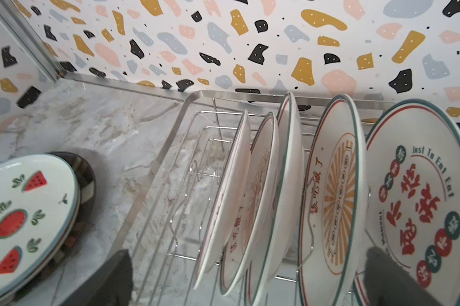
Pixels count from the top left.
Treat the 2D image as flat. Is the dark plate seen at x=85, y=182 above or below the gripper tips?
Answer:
Above
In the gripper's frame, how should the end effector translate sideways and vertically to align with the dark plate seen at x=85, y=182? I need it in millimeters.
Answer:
Left: 266 millimeters; down: 182 millimeters
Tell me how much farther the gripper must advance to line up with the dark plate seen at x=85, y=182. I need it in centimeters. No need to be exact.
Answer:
26 centimeters
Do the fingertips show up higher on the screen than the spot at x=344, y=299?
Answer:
Yes
